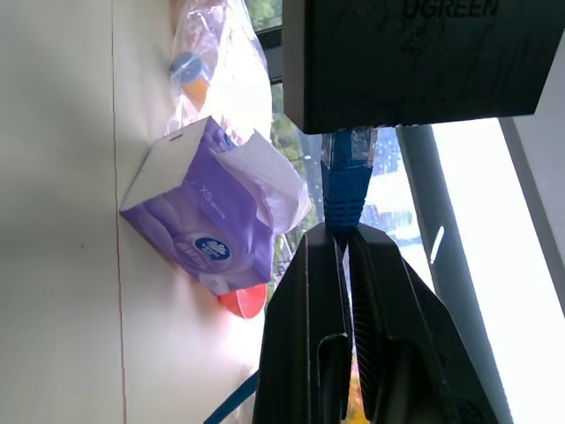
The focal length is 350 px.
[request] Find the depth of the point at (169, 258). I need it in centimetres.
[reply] 26.8 centimetres
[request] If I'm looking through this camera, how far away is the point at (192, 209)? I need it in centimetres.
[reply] 23.4 centimetres
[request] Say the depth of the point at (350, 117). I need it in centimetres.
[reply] 6.7 centimetres
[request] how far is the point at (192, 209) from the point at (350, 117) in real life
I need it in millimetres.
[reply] 182 millimetres
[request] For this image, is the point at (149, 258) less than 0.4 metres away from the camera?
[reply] yes
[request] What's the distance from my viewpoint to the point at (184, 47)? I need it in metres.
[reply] 0.341 metres
